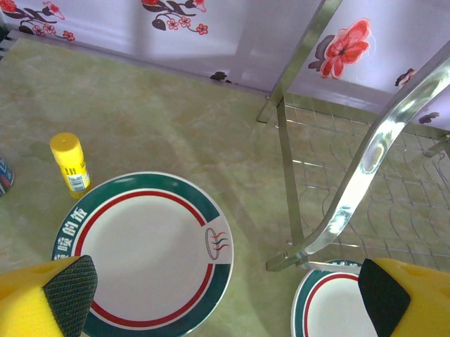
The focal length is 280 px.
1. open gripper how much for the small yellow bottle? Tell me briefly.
Roughly 2.5 centimeters.
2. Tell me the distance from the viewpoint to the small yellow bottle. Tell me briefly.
I'd estimate 28.0 centimeters.
